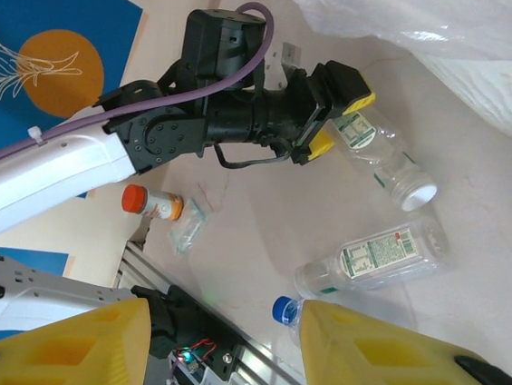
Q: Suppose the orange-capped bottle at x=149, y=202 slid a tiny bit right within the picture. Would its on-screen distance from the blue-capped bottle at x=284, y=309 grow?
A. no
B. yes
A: A.
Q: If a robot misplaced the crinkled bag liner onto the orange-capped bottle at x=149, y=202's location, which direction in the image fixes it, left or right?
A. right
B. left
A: A.
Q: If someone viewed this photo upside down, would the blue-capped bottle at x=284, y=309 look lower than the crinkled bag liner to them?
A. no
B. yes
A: A.
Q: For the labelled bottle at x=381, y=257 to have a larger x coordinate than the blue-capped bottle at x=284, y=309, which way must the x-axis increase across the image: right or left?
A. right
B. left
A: A.
